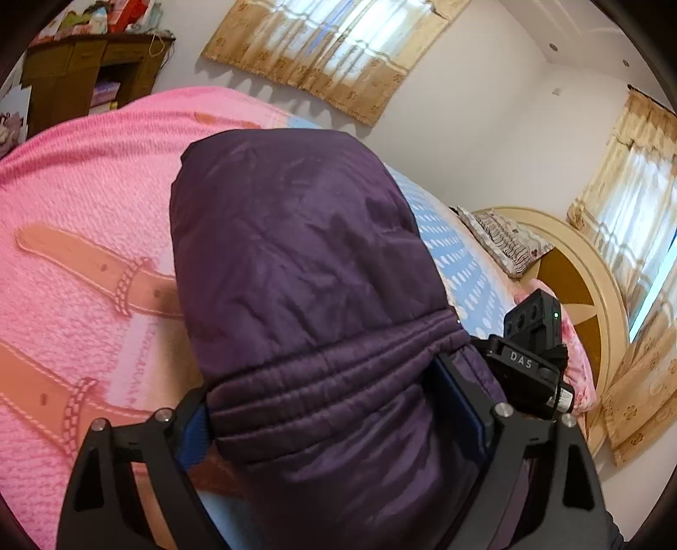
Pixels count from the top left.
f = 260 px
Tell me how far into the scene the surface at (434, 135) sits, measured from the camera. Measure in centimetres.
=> 187.8 centimetres.
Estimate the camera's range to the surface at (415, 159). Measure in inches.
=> 80.2 inches.
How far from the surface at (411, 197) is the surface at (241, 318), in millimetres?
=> 1014 millimetres.
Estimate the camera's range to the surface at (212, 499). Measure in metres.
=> 0.102 metres.
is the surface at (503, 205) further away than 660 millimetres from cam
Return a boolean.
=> True
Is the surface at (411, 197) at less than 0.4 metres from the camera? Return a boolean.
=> False
